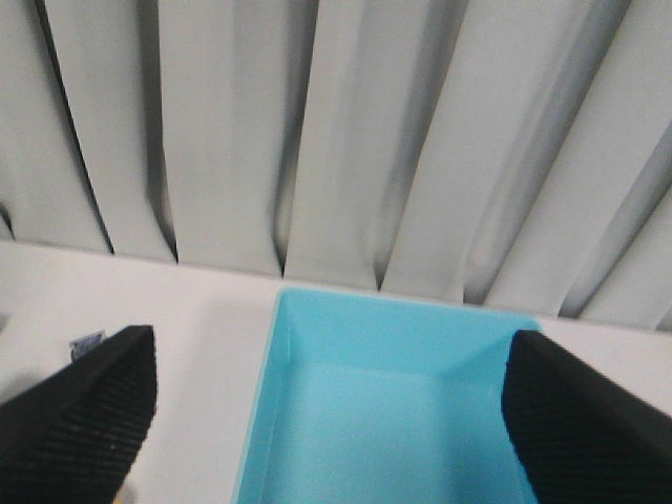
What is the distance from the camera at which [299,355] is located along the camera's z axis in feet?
1.711

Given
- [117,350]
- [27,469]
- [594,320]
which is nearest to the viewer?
[27,469]

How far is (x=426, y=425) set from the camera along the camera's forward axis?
0.489 meters

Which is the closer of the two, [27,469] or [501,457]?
[27,469]

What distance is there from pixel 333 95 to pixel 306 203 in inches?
4.95

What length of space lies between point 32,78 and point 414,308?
403 millimetres

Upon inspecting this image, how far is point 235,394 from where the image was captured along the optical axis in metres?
0.499

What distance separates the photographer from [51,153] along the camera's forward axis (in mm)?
525

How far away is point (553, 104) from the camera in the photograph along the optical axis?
45.4 cm

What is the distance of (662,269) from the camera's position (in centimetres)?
53.6

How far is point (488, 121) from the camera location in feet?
1.450

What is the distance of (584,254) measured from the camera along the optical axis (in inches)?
20.90

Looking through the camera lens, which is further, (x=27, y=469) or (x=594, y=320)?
(x=594, y=320)

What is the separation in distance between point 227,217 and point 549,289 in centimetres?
36.2

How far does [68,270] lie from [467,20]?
498mm

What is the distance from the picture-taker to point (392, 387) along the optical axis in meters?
0.516

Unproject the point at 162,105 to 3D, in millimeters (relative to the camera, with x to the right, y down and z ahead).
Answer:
(-154, -121, 469)

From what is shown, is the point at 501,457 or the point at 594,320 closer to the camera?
the point at 501,457

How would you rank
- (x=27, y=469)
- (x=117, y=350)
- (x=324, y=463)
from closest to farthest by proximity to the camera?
(x=27, y=469)
(x=117, y=350)
(x=324, y=463)

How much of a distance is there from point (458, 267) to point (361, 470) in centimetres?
23.4

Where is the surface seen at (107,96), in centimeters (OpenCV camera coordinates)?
(-20.1, -12.8, 46.5)

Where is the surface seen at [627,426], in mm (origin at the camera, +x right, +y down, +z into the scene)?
(43, 27, 77)

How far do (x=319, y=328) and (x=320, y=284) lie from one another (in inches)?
5.02
